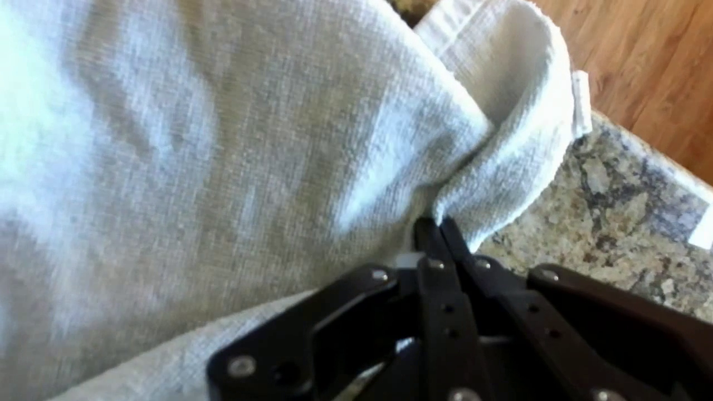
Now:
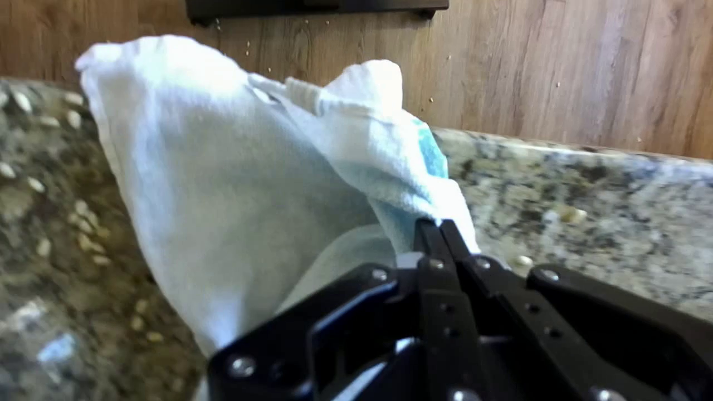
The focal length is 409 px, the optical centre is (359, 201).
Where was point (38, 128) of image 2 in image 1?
out of view
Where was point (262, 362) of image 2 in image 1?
on the gripper
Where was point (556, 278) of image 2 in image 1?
on the gripper
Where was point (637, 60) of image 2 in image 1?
hidden
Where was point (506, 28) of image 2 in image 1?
hidden
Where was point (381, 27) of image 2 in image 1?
out of view
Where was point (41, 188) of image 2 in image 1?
out of view
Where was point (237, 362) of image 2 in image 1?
on the gripper
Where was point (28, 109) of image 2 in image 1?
out of view
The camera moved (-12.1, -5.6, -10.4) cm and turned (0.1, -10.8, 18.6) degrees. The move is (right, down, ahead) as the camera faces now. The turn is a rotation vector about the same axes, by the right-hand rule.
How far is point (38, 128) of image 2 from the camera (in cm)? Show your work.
In image 1: out of view, so can't triangulate
Depth by eye: about 21.5 cm
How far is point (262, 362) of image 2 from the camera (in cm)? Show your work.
In image 1: it moves with the camera, so can't triangulate
Depth by eye: about 8.6 cm
